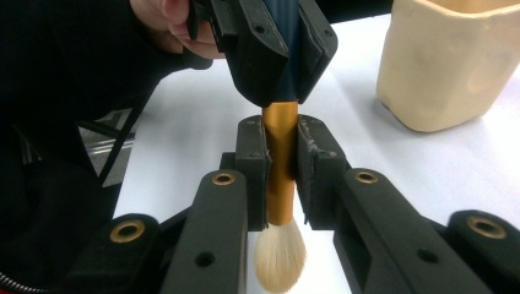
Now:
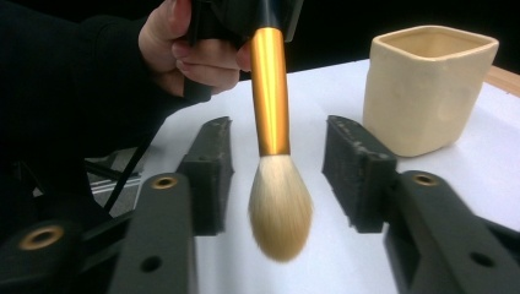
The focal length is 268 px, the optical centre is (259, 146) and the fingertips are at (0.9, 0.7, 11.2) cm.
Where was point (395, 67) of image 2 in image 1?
[422, 26]
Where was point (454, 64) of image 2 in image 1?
[498, 22]
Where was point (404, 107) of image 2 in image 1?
[428, 75]
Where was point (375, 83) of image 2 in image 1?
[396, 46]
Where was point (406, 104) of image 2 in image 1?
[431, 72]
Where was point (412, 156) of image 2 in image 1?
[431, 131]
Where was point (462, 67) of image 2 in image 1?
[509, 27]
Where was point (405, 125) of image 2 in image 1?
[427, 96]
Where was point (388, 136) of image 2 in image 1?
[405, 109]
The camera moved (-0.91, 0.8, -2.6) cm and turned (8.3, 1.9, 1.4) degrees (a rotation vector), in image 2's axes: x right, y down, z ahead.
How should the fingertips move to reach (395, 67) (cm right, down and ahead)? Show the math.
Same point in image 1: (422, 26)
Lens distortion: small
Corrected for the turn = (422, 26) rotated by (-8.3, -1.9, -1.4) degrees = (400, 68)
Disparity in x = 400 - 395 = 5 px, too small to triangulate
Depth by eye ≈ 24.1 cm
Right of the camera = (x - centre x) · depth / focal length = (395 - 259) · 24.1 / 268 = 12.2 cm
Down from the camera = (y - centre y) · depth / focal length = (67 - 146) · 24.1 / 268 = -7.1 cm
Offset = (right, down, depth) - fingertips = (12.2, -7.1, 24.1) - (0.9, 0.7, 11.2) = (11.3, -7.8, 12.9) cm
Would the fingertips close on that exact spot? no
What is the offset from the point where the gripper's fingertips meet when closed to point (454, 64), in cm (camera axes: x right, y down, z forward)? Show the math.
Same point in image 1: (498, 22)
Lens distortion: small
Corrected for the turn = (498, 22) rotated by (-8.3, -1.9, -1.4) degrees = (468, 64)
Disparity in x = 468 - 454 = 14 px
Pixels from centre = 468 - 259 = 209 px
Depth = (focal length · move right - pixels from centre · move ahead) / disparity = (268 · (-0.91) - 209 · (-2.6)) / 14 = (-243.88 - (-543.4)) / 14 = 299.52 / 14 = 21.4 cm
Right of the camera ≈ 15.8 cm
Down from the camera ≈ -6.7 cm
Offset = (right, down, depth) - fingertips = (15.8, -6.7, 21.4) - (0.9, 0.7, 11.2) = (14.9, -7.4, 10.2) cm
Would the fingertips close on that exact spot? no
